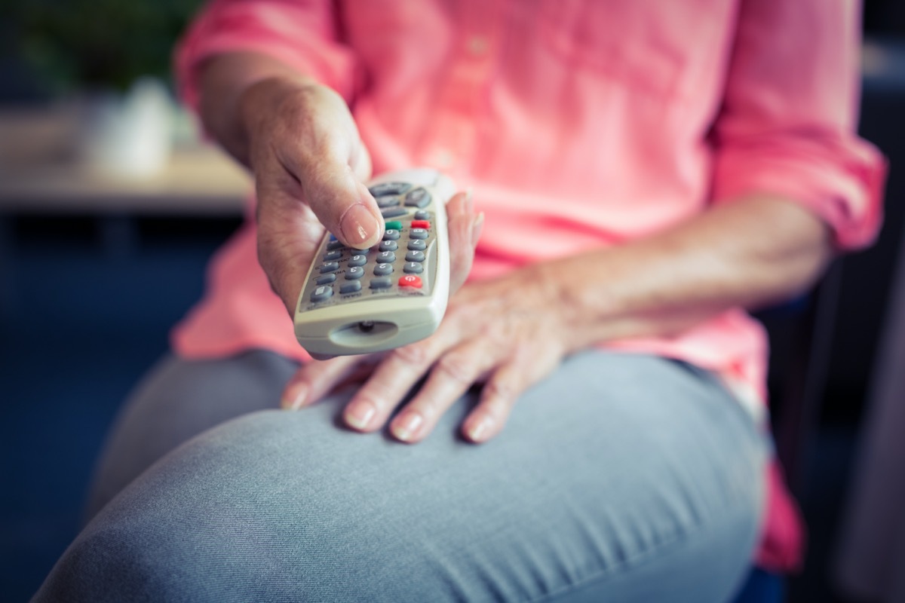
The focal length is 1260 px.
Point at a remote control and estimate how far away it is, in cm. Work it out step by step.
Pixel: (381, 273)
Endpoints: (323, 356), (448, 179)
Size in pixels = sqrt((448 - 323)^2 + (356 - 179)^2) = 217 px
Physical size: about 9.0 cm
Depth = focal length * physical size / size in pixels = 1260 * 9.0 / 217 = 52.3 cm
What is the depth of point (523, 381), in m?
0.653
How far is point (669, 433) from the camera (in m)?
0.681
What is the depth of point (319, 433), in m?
0.600
